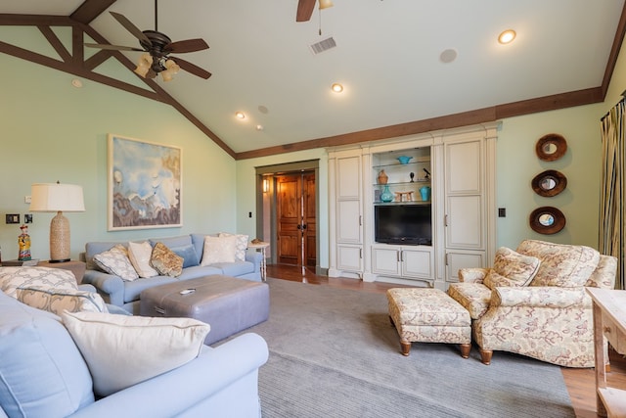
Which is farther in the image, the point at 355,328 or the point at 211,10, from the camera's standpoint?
the point at 211,10

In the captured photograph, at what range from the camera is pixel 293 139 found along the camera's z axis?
5812 mm

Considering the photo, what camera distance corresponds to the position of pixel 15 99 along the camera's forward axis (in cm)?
370

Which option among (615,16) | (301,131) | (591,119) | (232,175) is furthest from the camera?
(232,175)

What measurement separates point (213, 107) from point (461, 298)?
16.5 feet

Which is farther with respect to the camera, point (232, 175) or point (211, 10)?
point (232, 175)

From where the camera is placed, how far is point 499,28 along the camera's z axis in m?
3.09

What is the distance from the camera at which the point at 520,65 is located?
3457 millimetres

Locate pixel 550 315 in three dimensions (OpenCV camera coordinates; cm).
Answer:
(178, 80, 219)

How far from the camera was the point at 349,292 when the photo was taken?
4348 mm

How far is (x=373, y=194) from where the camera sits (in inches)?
200

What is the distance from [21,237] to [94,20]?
3.14 metres

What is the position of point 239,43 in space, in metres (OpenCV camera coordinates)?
(-1.00, -2.23, 3.94)

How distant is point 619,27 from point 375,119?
280 centimetres

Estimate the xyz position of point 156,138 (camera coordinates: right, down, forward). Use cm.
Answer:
(-279, -126, 522)

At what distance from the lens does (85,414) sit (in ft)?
2.68

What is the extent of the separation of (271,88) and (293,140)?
135 cm

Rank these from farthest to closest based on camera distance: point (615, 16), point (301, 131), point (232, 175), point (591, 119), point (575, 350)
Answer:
point (232, 175) → point (301, 131) → point (591, 119) → point (615, 16) → point (575, 350)

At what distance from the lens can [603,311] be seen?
1532mm

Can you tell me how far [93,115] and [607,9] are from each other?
638cm

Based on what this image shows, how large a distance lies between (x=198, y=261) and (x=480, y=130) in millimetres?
4544

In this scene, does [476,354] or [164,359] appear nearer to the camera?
[164,359]

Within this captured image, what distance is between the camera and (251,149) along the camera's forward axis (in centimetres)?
649
